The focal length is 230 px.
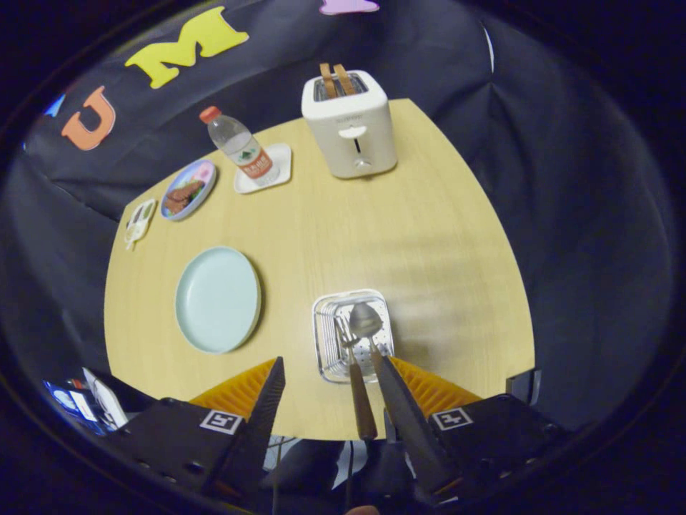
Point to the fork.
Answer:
(361, 400)

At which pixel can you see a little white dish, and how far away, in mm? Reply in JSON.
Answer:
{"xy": [139, 222], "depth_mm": 505}

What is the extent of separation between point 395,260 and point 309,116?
0.260 m

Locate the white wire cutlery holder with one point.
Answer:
[326,343]

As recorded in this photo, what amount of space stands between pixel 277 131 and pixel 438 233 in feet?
1.650

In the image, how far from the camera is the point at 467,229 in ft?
1.020

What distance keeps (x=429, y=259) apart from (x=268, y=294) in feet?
0.824

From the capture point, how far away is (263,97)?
1.566 ft

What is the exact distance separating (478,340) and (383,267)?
18.3cm

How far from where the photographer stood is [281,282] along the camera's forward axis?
0.351m

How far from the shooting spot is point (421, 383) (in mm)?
97

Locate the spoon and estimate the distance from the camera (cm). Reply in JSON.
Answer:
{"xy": [364, 319], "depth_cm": 27.1}

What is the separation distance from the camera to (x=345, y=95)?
259mm

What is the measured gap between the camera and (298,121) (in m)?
0.505

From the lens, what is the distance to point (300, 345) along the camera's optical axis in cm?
30.7

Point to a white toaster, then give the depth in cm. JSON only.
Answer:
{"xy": [351, 129], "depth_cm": 26.3}

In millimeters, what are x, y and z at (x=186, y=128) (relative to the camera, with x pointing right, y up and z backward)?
(-498, 487, -493)

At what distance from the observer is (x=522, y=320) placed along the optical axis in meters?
0.241

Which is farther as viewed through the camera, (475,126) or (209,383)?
(475,126)

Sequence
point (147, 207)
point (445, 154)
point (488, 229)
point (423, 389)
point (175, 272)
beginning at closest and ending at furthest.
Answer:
point (423, 389), point (488, 229), point (445, 154), point (175, 272), point (147, 207)

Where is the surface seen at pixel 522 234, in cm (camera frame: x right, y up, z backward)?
(66.0, 10.1, -64.9)

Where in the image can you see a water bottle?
(239, 146)

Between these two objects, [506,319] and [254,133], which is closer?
[506,319]
